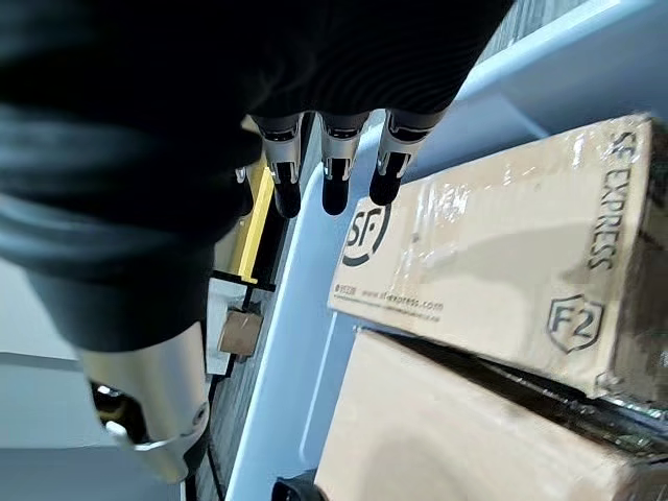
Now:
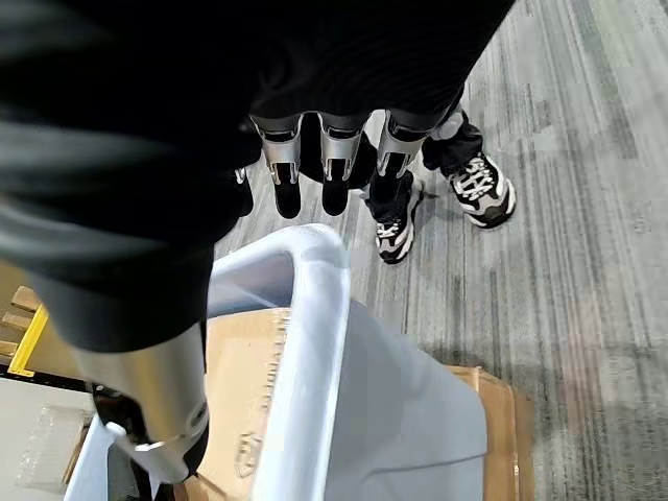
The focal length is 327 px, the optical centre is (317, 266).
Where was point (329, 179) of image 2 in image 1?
on the gripper
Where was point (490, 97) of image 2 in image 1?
out of view
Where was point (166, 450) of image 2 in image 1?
on the gripper
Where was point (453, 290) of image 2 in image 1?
out of view
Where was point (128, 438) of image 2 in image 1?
on the gripper
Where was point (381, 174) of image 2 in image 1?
on the gripper
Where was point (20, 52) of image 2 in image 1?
on the gripper
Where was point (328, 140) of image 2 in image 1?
on the gripper
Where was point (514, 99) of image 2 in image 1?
out of view
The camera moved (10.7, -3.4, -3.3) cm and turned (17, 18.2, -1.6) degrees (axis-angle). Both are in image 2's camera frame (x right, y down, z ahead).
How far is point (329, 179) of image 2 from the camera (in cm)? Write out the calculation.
Same point in image 1: it moves with the camera, so can't triangulate
Depth by eye ≈ 16.7 cm
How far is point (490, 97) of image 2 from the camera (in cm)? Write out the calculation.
Same point in image 1: out of view, so can't triangulate
Depth by eye ≈ 73.9 cm
